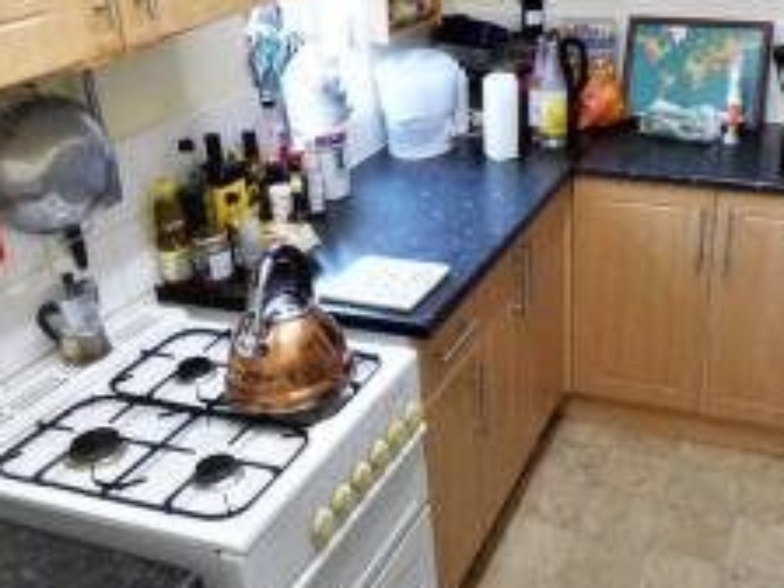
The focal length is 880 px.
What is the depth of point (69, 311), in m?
1.547
